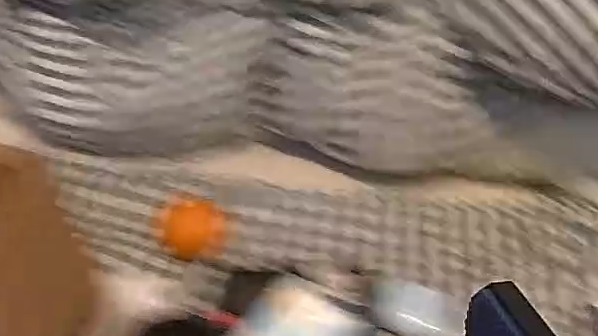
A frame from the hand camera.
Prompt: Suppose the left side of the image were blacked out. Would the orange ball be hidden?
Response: yes

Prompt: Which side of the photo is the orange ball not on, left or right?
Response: right

